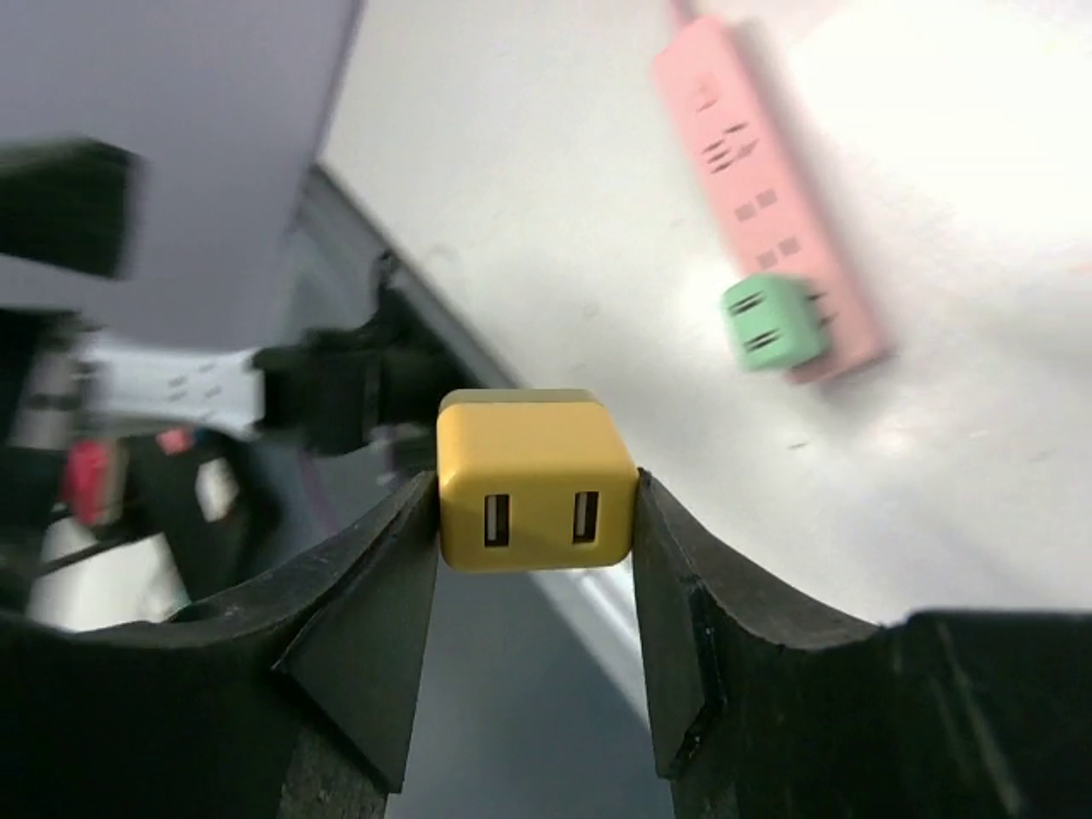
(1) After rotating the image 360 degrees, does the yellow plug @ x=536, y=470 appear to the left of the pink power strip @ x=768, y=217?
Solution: yes
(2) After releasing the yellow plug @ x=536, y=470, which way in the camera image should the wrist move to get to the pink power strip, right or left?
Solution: right
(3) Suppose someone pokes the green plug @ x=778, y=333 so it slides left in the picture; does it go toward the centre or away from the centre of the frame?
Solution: toward the centre
